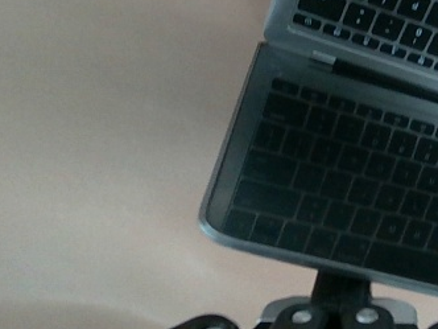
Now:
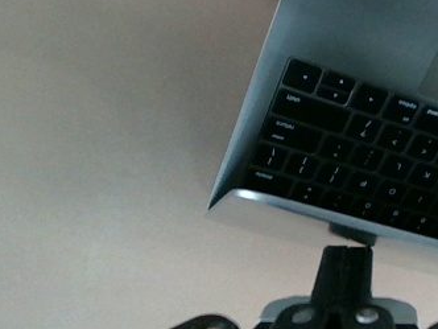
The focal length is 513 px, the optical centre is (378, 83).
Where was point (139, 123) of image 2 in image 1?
out of view
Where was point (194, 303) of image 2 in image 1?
hidden
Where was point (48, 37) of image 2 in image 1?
out of view
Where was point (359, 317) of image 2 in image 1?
on the gripper
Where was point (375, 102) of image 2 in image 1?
out of view
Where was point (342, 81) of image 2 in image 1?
out of view
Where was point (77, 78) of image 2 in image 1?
out of view
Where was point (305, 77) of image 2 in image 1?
out of view
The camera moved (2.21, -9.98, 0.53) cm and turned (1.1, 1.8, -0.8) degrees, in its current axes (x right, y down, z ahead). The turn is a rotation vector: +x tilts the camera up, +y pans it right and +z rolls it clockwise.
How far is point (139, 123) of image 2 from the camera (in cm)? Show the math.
In image 1: out of view, so can't triangulate
Depth by eye ≈ 27.8 cm
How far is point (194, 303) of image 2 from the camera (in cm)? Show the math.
In image 1: hidden, so can't triangulate
Depth by eye ≈ 34.9 cm
